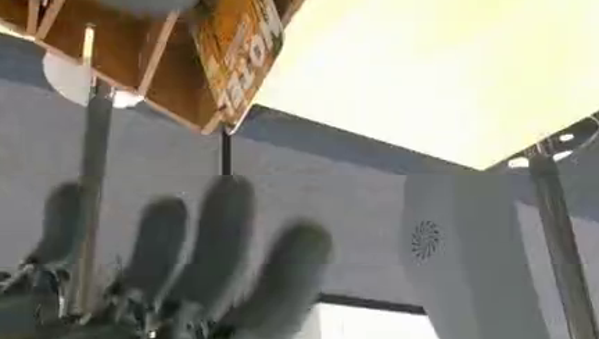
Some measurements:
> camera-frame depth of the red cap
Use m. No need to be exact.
Not in frame.
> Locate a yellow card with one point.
239,24
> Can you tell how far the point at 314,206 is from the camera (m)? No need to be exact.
2.4 m.
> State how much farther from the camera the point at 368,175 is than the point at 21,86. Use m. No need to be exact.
0.6 m.
